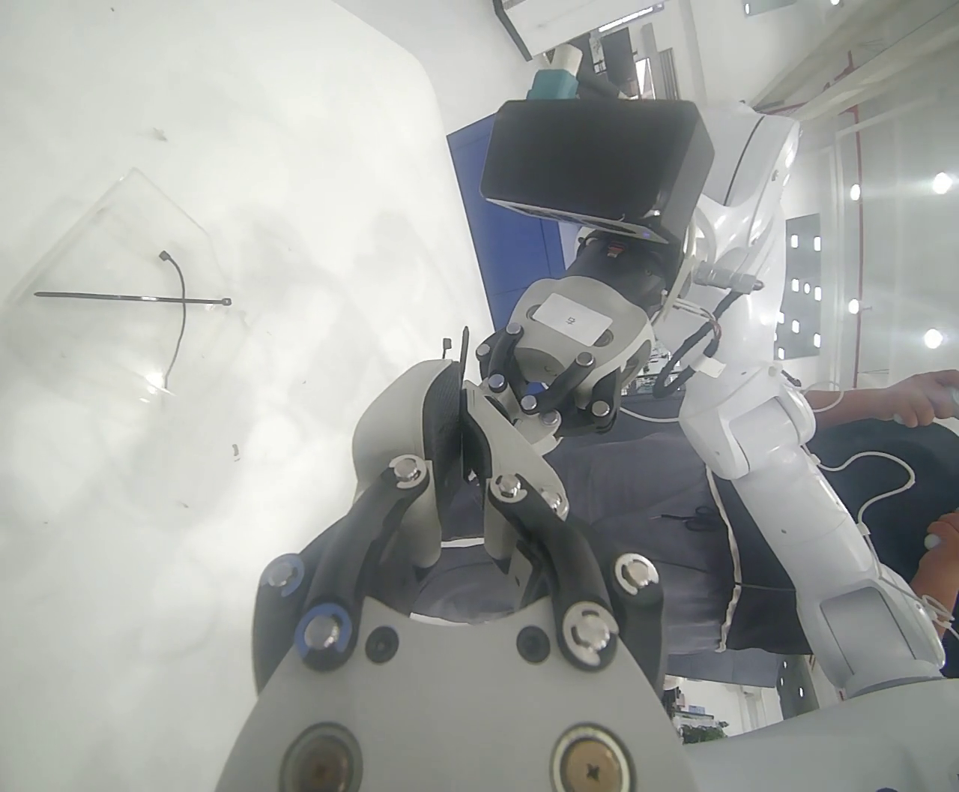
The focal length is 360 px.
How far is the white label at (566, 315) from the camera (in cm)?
20.1
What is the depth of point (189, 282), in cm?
22.4
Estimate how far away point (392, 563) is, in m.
0.08
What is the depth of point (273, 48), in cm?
29.0
